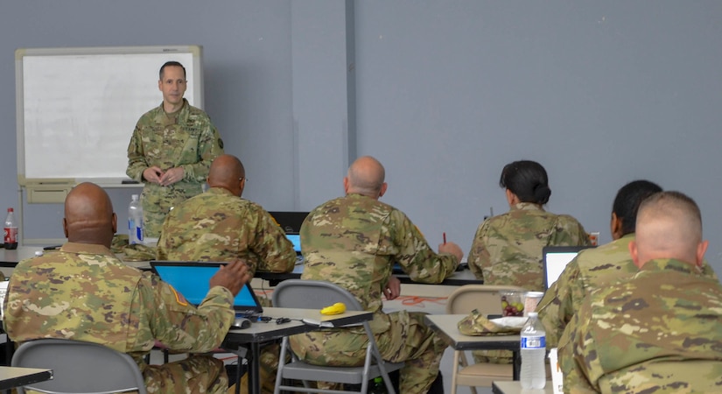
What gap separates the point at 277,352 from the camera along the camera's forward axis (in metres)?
8.35

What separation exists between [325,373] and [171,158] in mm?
4913

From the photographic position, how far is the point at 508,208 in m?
14.4

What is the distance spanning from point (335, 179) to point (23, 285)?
9474 mm

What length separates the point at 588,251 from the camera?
4.89 metres

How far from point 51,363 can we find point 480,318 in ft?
4.01

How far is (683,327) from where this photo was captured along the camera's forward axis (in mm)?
3406

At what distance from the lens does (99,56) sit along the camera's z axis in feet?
48.3

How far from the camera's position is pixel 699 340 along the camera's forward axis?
339 cm

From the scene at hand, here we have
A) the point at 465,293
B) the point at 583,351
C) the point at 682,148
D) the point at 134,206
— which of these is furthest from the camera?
the point at 682,148

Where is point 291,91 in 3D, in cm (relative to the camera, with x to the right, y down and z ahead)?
(-56, -86, 1504)

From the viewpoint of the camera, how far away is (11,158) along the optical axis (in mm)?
16062

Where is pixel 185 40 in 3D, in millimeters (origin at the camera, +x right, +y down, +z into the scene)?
(-1462, -1299, 15391)

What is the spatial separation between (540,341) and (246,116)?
10809mm

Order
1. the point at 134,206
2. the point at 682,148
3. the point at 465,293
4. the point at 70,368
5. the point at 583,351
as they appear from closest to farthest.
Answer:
the point at 583,351, the point at 70,368, the point at 465,293, the point at 134,206, the point at 682,148

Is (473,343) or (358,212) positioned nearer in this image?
(473,343)

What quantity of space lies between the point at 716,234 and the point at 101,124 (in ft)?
16.3

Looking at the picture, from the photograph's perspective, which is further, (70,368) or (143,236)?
(143,236)

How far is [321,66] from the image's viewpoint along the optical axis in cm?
1452

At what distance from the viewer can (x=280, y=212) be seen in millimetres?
13633

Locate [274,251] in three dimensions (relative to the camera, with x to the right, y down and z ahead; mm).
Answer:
(-393, 248, 8391)

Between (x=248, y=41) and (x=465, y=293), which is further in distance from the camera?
(x=248, y=41)

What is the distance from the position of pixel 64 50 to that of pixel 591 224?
14.4 ft
